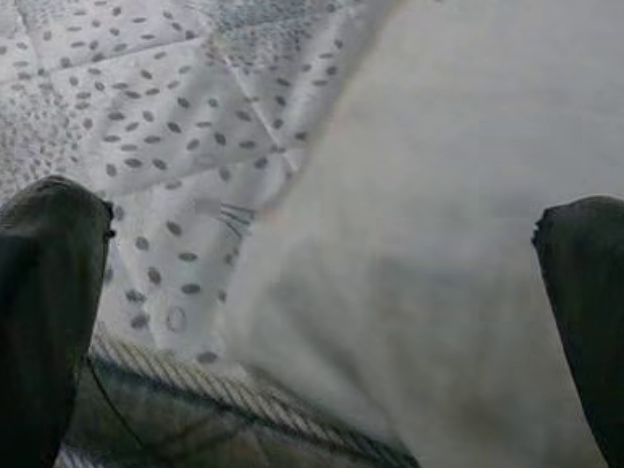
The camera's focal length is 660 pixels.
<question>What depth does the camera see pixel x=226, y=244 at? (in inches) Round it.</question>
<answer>12 inches</answer>
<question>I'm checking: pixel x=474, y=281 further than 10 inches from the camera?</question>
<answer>no</answer>
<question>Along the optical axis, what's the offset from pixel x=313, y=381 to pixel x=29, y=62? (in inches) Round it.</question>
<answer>5 inches</answer>
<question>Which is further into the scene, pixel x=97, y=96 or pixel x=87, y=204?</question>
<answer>pixel x=97, y=96</answer>
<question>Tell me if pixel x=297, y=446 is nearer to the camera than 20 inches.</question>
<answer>yes</answer>
